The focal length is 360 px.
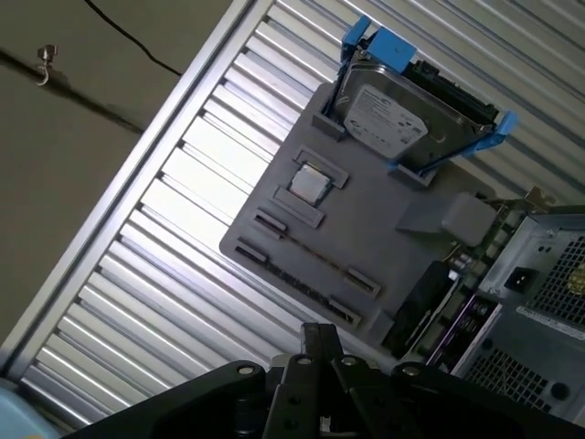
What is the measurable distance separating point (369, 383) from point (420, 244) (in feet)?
0.969

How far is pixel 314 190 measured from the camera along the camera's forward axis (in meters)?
0.364

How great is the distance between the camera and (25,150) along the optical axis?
1146mm

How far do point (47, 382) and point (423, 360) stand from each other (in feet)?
1.303

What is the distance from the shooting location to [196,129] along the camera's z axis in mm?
376

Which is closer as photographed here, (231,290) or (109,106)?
(231,290)

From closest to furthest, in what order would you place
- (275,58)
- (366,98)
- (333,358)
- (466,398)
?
(466,398)
(333,358)
(366,98)
(275,58)

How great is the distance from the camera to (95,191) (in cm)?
113.8

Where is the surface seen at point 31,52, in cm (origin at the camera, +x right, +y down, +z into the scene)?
(-83.7, -54.6, 114.4)

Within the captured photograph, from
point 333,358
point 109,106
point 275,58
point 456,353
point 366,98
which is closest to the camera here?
point 333,358

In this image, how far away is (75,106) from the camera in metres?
1.139

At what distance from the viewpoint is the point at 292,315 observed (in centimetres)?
37.7

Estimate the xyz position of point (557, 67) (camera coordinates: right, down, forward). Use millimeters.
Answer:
(278, -164, 376)

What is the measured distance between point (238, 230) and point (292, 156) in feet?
0.304

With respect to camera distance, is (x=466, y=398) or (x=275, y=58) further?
(x=275, y=58)

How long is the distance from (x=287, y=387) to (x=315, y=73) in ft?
1.134

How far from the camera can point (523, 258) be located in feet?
1.173

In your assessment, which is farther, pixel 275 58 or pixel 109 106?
pixel 109 106

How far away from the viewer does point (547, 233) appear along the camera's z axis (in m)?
0.347

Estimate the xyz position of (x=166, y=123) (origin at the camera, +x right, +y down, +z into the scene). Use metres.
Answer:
(-0.132, -0.104, 0.376)

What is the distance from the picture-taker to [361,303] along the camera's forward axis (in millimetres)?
371

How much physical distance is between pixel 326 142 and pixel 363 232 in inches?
3.93

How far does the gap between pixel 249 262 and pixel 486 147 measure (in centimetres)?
23.5
